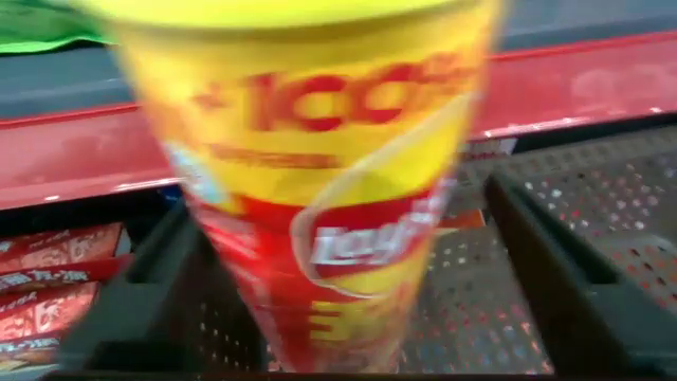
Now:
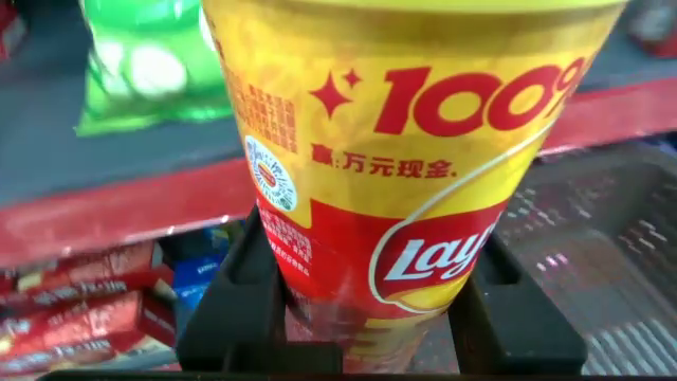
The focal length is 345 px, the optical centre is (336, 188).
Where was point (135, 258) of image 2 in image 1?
[98, 245]
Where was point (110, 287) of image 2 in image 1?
[68, 276]
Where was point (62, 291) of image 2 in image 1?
[14, 278]
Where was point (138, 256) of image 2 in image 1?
[101, 243]
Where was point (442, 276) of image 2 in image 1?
on the gripper
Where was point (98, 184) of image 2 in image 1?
out of view
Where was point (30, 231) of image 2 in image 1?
out of view
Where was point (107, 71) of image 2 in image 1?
out of view
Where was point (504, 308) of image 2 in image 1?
on the gripper
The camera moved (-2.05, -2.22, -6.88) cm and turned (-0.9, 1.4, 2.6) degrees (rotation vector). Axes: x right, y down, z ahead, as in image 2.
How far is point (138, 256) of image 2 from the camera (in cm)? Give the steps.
In image 1: (101, 243)
Lens distortion: small
With the camera's turn undone = (101, 243) rotated by (0.9, -1.4, -2.6) degrees = (92, 249)
Parallax in x = 92 - 138 = -46 px
Pixels from centre = 92 - 336 = -244 px
Depth = (focal length × move right - pixels from centre × move ahead) / parallax = (345 × (-2.05) - (-244) × (-6.88)) / (-46) = (-707.25 - 1678.72) / (-46) = -2385.97 / (-46) = 51.9 cm
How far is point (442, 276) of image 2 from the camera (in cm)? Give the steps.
In image 1: it moves with the camera, so can't triangulate
Depth ≈ 7.2 cm
